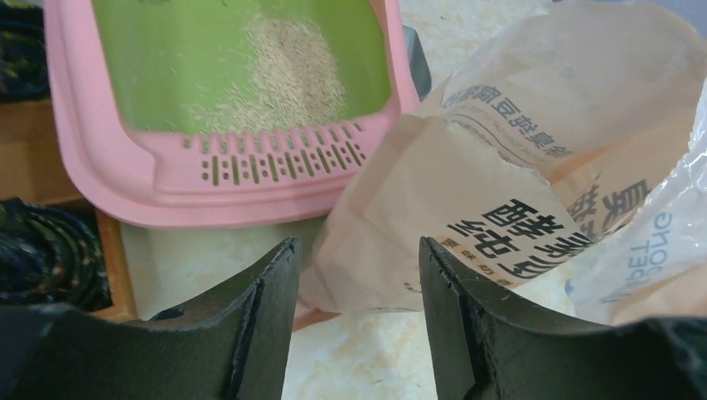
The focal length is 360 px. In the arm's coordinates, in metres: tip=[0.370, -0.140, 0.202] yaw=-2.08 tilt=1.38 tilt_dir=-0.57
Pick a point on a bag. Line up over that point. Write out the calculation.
Bag: pixel (570, 97)
Spot straight below the gripper: (301, 325)
Gap right in the picture ~ 0.070 m
Gap up in the picture ~ 0.047 m
Picture right, in the arm's axes = (cos(yaw), sin(yaw)) = (cos(-2.08), sin(-2.08)) = (-0.487, -0.873)
Picture up, in the arm's axes = (-sin(yaw), cos(yaw)) = (0.873, -0.487)
Move = gap right * picture right + gap up * picture up = 0.070 * (-0.487, -0.873) + 0.047 * (0.873, -0.487) = (0.007, -0.084) m
Target = tip + move = (0.370, -0.140) + (0.007, -0.084) = (0.377, -0.224) m
Length of the move = sqrt(0.007**2 + (-0.084)**2) = 0.084 m
Already lined up (within 0.02 m)? 0.084 >= 0.02, so no
